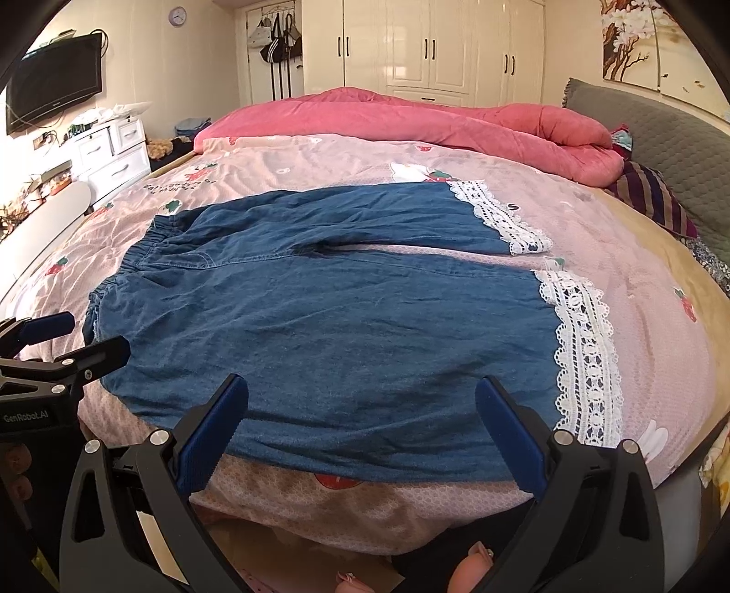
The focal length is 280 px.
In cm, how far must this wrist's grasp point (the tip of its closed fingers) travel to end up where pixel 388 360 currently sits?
5.4

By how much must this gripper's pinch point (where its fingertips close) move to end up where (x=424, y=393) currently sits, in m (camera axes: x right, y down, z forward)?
(0.037, 0.021, 0.032)

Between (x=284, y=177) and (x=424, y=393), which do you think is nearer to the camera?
(x=424, y=393)

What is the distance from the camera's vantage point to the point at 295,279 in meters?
0.241

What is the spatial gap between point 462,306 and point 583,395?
12.2cm

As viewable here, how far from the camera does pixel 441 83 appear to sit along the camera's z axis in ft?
6.469

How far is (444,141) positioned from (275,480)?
0.804 metres

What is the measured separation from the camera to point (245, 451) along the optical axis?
0.138 m

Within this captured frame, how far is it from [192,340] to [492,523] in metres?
0.258

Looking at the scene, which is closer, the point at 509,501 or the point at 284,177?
the point at 509,501

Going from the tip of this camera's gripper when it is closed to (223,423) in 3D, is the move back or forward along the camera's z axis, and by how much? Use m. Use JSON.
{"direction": "back", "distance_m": 0.050}

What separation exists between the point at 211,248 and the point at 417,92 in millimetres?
2698

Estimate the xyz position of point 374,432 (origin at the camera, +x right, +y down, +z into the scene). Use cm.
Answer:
(0.7, 7.5, 14.5)

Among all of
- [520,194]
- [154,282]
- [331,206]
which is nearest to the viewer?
[154,282]

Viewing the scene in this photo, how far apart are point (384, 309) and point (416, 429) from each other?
96 mm

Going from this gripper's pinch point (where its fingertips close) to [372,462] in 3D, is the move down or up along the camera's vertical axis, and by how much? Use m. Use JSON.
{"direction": "down", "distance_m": 0.056}

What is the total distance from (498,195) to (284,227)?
364mm

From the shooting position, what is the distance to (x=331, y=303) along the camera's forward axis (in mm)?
220

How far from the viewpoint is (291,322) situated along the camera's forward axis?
205 millimetres

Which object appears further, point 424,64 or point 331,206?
point 424,64

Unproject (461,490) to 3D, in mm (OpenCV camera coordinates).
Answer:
(62, 118, 136)

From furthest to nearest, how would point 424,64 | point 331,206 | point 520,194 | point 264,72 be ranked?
point 264,72 → point 424,64 → point 520,194 → point 331,206

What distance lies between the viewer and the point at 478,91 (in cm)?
195.7

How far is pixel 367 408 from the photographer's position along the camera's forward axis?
0.514 feet

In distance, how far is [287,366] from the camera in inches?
7.05

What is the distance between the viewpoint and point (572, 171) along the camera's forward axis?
2.150ft

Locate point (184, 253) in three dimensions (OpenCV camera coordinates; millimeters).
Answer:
(-207, -54, 275)
